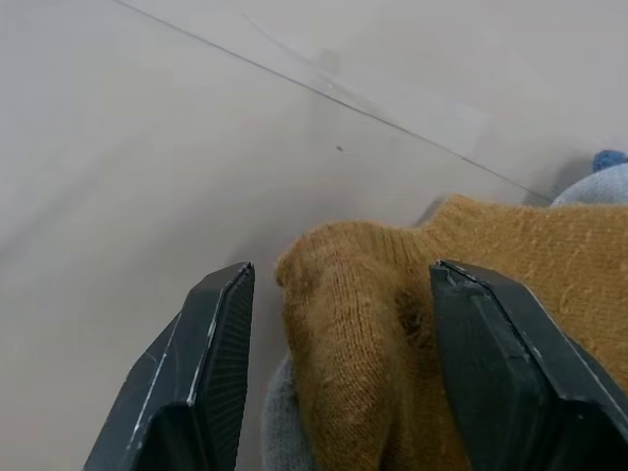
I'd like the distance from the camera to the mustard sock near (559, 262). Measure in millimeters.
105
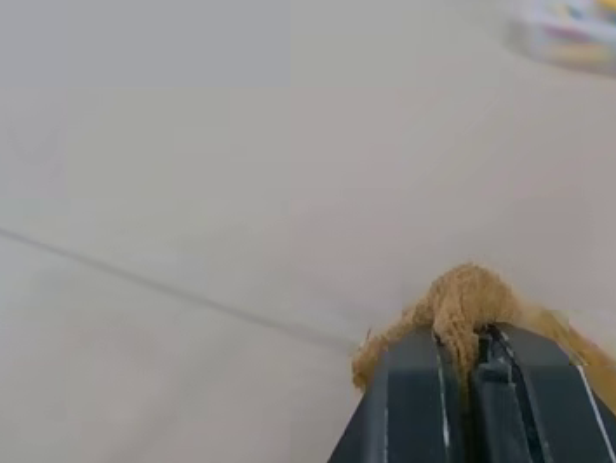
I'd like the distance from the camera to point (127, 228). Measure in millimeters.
255
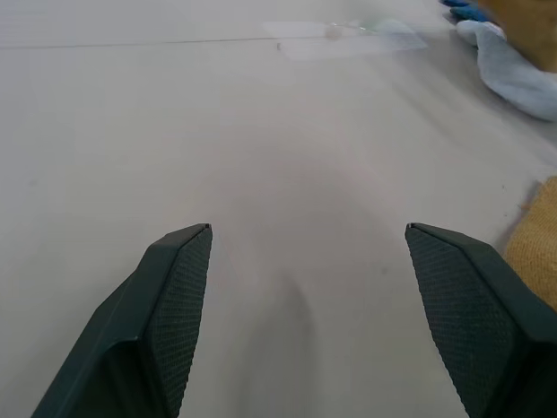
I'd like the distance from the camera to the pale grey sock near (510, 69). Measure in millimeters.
298
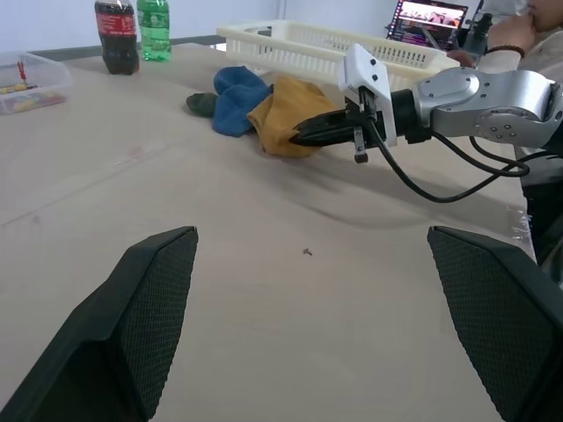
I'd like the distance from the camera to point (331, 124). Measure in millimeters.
354
